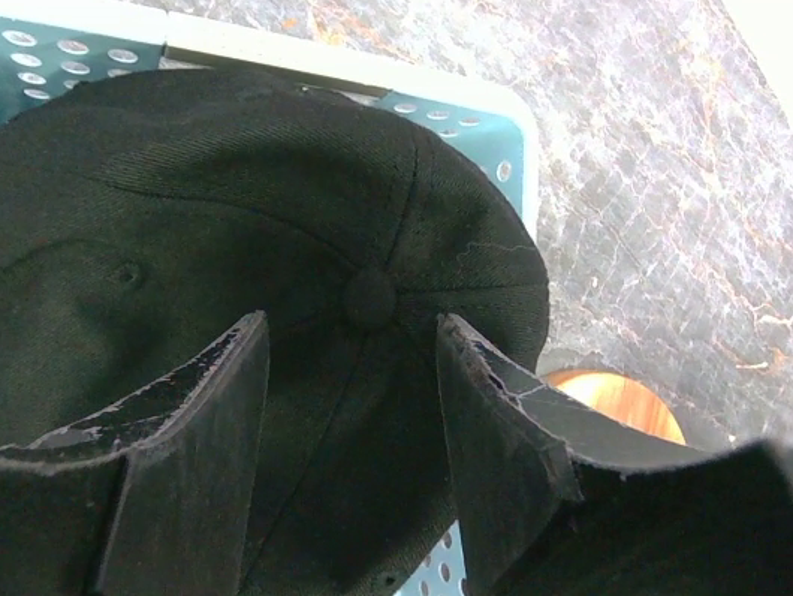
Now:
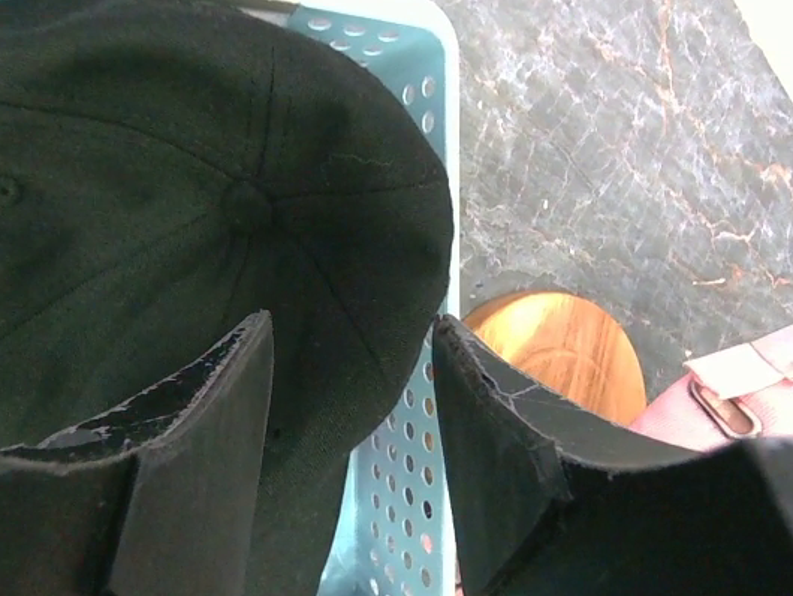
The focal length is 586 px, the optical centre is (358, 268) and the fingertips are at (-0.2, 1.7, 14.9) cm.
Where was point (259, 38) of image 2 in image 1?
[397, 127]
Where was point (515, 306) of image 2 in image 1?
[568, 385]
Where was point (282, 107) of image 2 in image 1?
[422, 192]
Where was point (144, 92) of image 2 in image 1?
[281, 179]
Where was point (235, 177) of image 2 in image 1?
[362, 266]
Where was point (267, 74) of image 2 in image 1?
[410, 159]
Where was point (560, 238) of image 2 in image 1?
[608, 317]
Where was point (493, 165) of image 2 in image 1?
[545, 242]
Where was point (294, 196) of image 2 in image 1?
[420, 291]
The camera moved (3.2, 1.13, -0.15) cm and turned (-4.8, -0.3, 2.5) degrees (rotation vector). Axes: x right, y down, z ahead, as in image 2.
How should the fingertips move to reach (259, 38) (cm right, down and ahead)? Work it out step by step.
In image 1: (397, 127)
Lens distortion: small
Without the rotation = (397, 127) rotated by (4.8, 0.3, -2.5) degrees = (394, 72)
Shift in x = 394 - 259 = 135 px
Pixels from centre = 394 - 358 = 36 px
Depth = (focal length * move right - pixels from centre * move ahead) / shift = (586 * 3.2 - 36 * (-0.15)) / 135 = (1875.2 - (-5.4)) / 135 = 1880.6 / 135 = 13.9 cm
Right of the camera = (x - centre x) * depth / focal length = (259 - 358) * 13.9 / 586 = -2.3 cm
Down from the camera = (y - centre y) * depth / focal length = (38 - 268) * 13.9 / 586 = -5.5 cm
From the fingertips = (right, down, depth) - fingertips = (-2.3, -5.5, 13.9) - (-0.2, 1.7, 14.9) = (-2.1, -7.2, -1.0) cm
Would the fingertips close on that exact spot? no
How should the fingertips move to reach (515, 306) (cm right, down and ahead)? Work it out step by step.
In image 1: (568, 385)
Lens distortion: small
Without the rotation = (568, 385) rotated by (4.8, 0.3, -2.5) degrees = (573, 326)
Shift in x = 573 - 515 = 58 px
Pixels from centre = 573 - 358 = 215 px
Depth = (focal length * move right - pixels from centre * move ahead) / shift = (586 * 3.2 - 215 * (-0.15)) / 58 = (1875.2 - (-32.25)) / 58 = 1907.45 / 58 = 32.9 cm
Right of the camera = (x - centre x) * depth / focal length = (515 - 358) * 32.9 / 586 = 8.8 cm
Down from the camera = (y - centre y) * depth / focal length = (306 - 268) * 32.9 / 586 = 2.1 cm
From the fingertips = (right, down, depth) - fingertips = (8.8, 2.1, 32.9) - (-0.2, 1.7, 14.9) = (9.0, 0.4, 18.0) cm
Would the fingertips close on that exact spot? no
